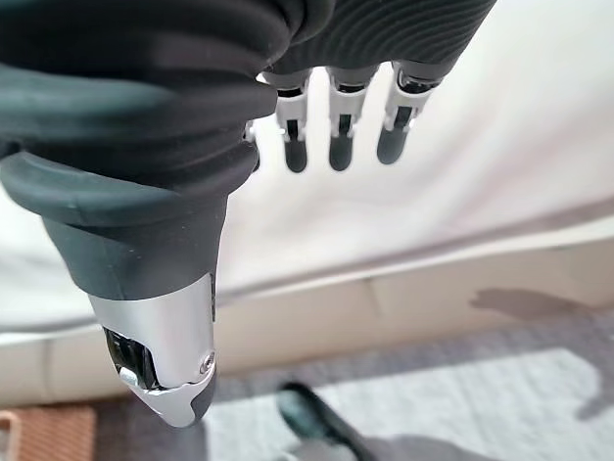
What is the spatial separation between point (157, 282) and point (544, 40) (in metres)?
0.328

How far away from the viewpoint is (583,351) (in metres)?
0.528

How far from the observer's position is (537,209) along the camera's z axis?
328 millimetres

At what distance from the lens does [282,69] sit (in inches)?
4.05

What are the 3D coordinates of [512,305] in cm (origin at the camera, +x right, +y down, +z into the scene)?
(23.3, 8.6, 35.9)

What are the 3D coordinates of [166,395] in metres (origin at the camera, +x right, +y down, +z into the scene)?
(-0.037, 0.044, 0.079)

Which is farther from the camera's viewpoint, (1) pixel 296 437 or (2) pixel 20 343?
(1) pixel 296 437

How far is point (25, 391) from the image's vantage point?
36.1cm

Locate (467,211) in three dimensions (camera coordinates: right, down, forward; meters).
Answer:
(0.155, -0.018, 0.309)

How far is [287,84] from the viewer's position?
11.3 cm

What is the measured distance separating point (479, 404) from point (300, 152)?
0.558 metres

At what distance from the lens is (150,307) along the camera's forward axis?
0.064 m

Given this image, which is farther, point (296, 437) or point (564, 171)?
point (296, 437)

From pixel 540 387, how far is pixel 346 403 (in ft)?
1.041

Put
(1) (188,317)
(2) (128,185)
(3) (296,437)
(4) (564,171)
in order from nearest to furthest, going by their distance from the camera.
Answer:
(2) (128,185) → (1) (188,317) → (4) (564,171) → (3) (296,437)

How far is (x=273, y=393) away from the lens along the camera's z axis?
0.533 meters

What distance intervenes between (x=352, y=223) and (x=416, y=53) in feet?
0.670

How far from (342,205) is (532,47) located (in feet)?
0.623

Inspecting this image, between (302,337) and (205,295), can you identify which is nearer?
(205,295)

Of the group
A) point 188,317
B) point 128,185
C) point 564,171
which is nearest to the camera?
point 128,185

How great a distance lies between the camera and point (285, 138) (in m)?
0.145

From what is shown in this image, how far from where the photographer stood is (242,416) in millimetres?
521

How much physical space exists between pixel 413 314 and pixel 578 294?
185mm
